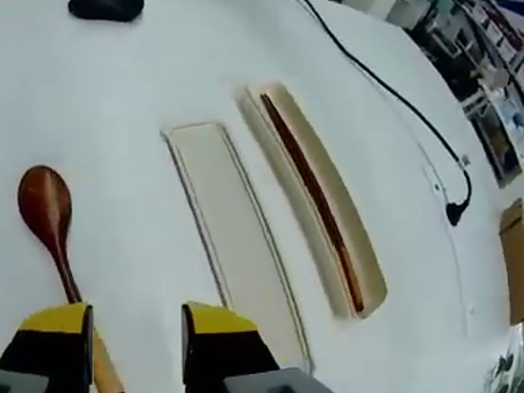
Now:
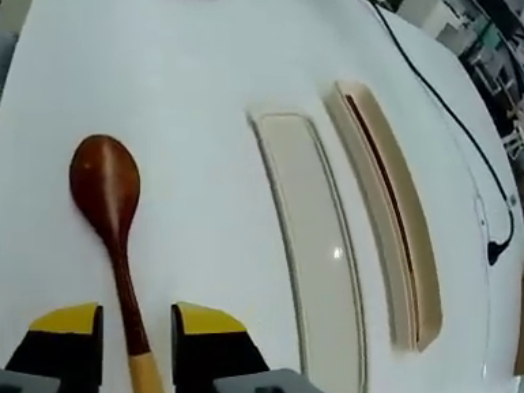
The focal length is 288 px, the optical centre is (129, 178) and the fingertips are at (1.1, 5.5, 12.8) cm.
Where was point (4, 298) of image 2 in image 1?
out of view
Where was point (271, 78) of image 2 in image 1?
[185, 93]
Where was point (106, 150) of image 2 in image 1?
[47, 178]
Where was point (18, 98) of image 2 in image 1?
out of view
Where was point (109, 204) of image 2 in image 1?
[51, 222]
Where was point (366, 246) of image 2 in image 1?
[289, 233]
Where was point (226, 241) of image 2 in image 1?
[148, 243]
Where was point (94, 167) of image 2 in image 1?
[38, 192]
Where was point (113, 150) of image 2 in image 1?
[51, 177]
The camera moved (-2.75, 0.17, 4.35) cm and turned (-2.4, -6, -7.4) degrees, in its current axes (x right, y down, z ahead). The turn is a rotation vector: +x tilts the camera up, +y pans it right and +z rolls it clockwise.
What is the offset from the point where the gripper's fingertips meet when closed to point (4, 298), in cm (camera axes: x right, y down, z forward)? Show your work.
Same point in image 1: out of view, so can't triangulate
Depth by eye ≈ 14.1 cm
Right of the camera ≈ -7.0 cm
Down from the camera ≈ 6.7 cm
Offset = (right, down, depth) - fingertips = (-7.0, 6.7, 14.1) - (1.1, 5.5, 12.8) = (-8.1, 1.2, 1.3) cm
Is that point where the fingertips would close? no
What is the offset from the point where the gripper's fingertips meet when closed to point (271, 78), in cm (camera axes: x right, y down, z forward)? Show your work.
Same point in image 1: (185, 93)
Lens distortion: too large to triangulate
Depth by eye ≈ 21.6 cm
Right of the camera ≈ 12.2 cm
Down from the camera ≈ -8.7 cm
Offset = (right, down, depth) - fingertips = (12.2, -8.7, 21.6) - (1.1, 5.5, 12.8) = (11.1, -14.2, 8.8) cm
Is that point where the fingertips would close? no
